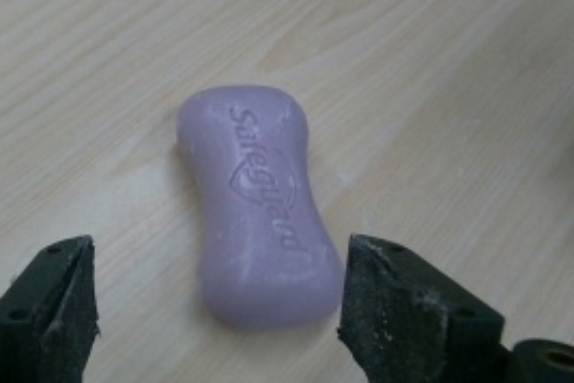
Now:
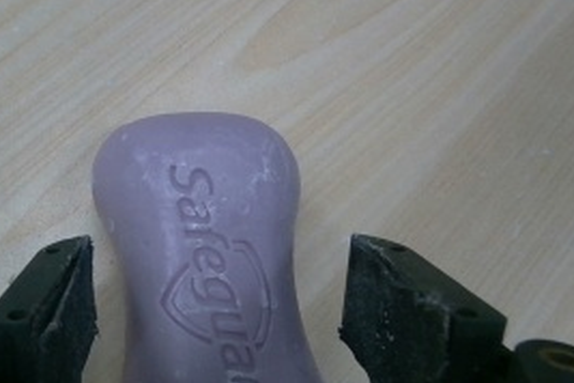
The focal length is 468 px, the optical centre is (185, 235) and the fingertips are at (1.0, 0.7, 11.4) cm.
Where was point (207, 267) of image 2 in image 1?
[256, 164]
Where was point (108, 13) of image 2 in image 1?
[173, 35]
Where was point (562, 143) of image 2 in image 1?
[489, 116]
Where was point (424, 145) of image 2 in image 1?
[391, 117]
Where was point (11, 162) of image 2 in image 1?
[116, 125]
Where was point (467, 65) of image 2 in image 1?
[418, 67]
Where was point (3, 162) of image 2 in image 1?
[110, 125]
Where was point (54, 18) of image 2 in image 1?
[138, 38]
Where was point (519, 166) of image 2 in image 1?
[459, 131]
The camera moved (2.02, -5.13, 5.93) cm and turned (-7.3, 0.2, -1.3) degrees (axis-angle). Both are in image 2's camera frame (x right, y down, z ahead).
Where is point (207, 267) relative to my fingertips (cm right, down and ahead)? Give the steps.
In image 1: (256, 164)
Lens distortion: small
Corrected for the turn = (256, 164) rotated by (7.3, -0.2, 1.3) degrees = (259, 103)
Parallax in y = 103 − 267 = -164 px
Pixels from centre = 103 − 235 = -132 px
Depth = (focal length × move down − pixels from centre × move ahead) / parallax = (468 × (-5.13) − (-132) × 5.93) / (-164) = (-2400.84 − (-782.76)) / (-164) = -1618.08 / (-164) = 9.9 cm
Right of the camera = (x − centre x) × depth / focal length = (207 − 185) × 9.9 / 468 = 0.5 cm
Down from the camera = (y − centre y) × depth / focal length = (267 − 235) × 9.9 / 468 = 0.7 cm
Offset = (right, down, depth) − fingertips = (0.5, 0.7, 9.9) − (1.0, 0.7, 11.4) = (-0.5, 0.0, -1.5) cm
Between the fingers? yes
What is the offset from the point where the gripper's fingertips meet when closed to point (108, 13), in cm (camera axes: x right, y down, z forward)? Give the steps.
In image 1: (173, 35)
Lens distortion: small
Corrected for the turn = (173, 35) rotated by (7.3, -0.2, 1.3) degrees = (176, -40)
Parallax in x = 176 − 108 = 68 px
Pixels from centre = 176 − 185 = -9 px
Depth = (focal length × move right − pixels from centre × move ahead) / parallax = (468 × 2.02 − (-9) × 5.93) / 68 = (945.36 − (-53.37)) / 68 = 998.73 / 68 = 14.7 cm
Right of the camera = (x − centre x) × depth / focal length = (108 − 185) × 14.7 / 468 = -2.4 cm
Down from the camera = (y − centre y) × depth / focal length = (13 − 235) × 14.7 / 468 = -7.0 cm
Offset = (right, down, depth) − fingertips = (-2.4, -7.0, 14.7) − (1.0, 0.7, 11.4) = (-3.4, -7.7, 3.3) cm
Between the fingers? no
